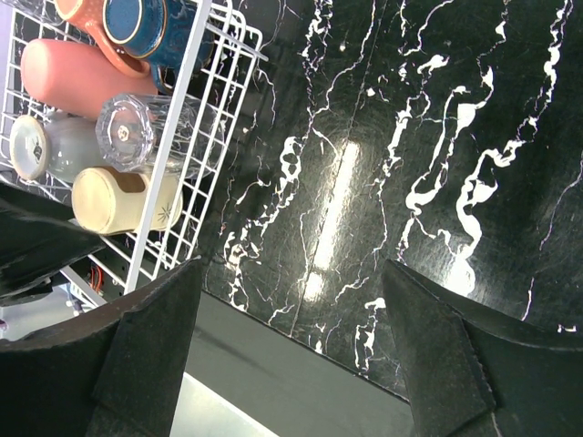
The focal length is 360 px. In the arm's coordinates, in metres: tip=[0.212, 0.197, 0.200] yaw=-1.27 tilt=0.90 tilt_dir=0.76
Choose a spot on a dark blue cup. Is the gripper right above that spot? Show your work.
Dark blue cup: pixel (152, 29)
Going straight down, the gripper lands at: (398, 227)
Gap right in the picture ≈ -0.181 m
Gap up in the picture ≈ 0.170 m
Picture right, in the arm's axes = (cos(yaw), sin(yaw)) = (cos(-1.27), sin(-1.27)) = (0.296, -0.955)
Picture up, in the arm's axes = (-sin(yaw), cos(yaw)) = (0.955, 0.296)
Move = gap right * picture right + gap up * picture up = -0.181 * (0.296, -0.955) + 0.170 * (0.955, 0.296) = (0.109, 0.223) m
New position = tip + move = (0.212, 0.197) + (0.109, 0.223) = (0.321, 0.420) m
Distance to move = sqrt(0.109^2 + 0.223^2) = 0.248 m
Lined up (within 0.02 m)? 0.248 >= 0.02, so no
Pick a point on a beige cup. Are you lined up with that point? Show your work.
Beige cup: pixel (107, 196)
Going straight down, the gripper lands at: (398, 227)
Gap right in the picture ≈ -0.240 m
Gap up in the picture ≈ 0.030 m
Picture right, in the arm's axes = (cos(yaw), sin(yaw)) = (cos(-1.27), sin(-1.27)) = (0.296, -0.955)
Picture up, in the arm's axes = (-sin(yaw), cos(yaw)) = (0.955, 0.296)
Move = gap right * picture right + gap up * picture up = -0.240 * (0.296, -0.955) + 0.030 * (0.955, 0.296) = (-0.042, 0.238) m
New position = tip + move = (0.212, 0.197) + (-0.042, 0.238) = (0.170, 0.435) m
Distance to move = sqrt((-0.042)^2 + 0.238^2) = 0.242 m
Lined up (within 0.02 m)? 0.242 >= 0.02, so no
